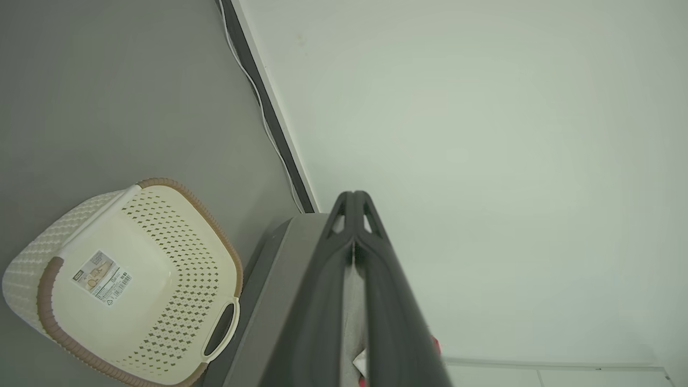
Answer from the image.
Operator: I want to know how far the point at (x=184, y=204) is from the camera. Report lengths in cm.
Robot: 41 cm
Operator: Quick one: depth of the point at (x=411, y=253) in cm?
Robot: 110 cm
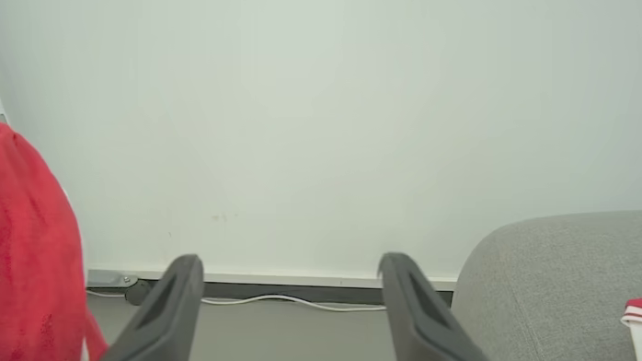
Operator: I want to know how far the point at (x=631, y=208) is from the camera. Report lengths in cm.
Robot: 77 cm
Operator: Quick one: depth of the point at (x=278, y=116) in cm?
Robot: 82 cm
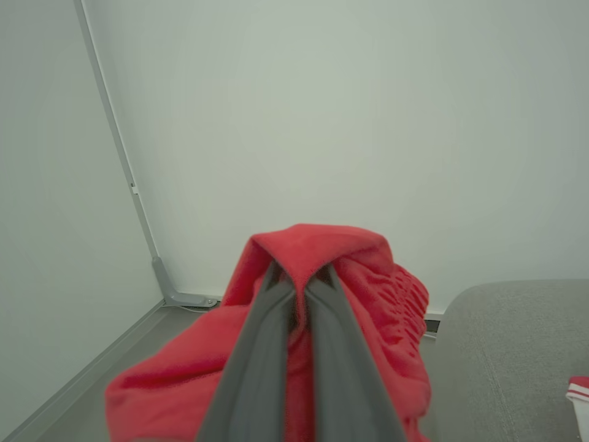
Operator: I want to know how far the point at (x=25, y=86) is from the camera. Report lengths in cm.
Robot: 64 cm
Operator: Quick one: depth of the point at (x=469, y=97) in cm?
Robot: 60 cm
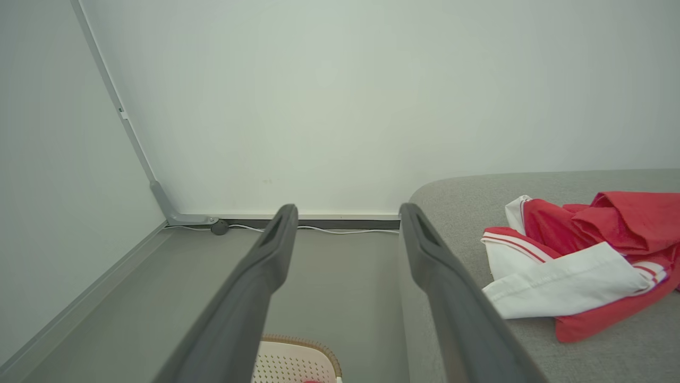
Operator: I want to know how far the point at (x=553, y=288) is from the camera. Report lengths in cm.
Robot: 22 cm
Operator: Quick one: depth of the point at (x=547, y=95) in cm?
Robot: 64 cm
